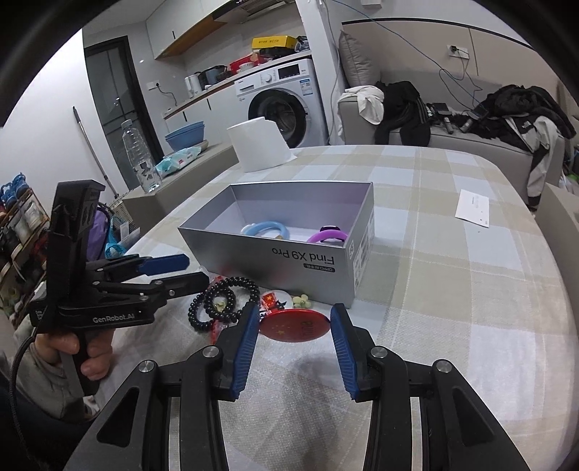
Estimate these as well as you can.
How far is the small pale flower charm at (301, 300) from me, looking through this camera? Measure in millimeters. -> It's about 180 millimeters away.
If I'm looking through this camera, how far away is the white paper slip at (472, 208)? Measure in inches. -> I'd say 8.9 inches.
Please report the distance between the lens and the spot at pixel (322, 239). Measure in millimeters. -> 225 millimeters.
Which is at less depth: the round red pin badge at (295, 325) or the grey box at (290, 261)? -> The nearer one is the round red pin badge.
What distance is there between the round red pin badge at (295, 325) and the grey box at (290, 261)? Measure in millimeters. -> Roughly 56 millimeters in a straight line.
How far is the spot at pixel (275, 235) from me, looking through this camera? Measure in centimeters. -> 27.0 centimeters from the camera.
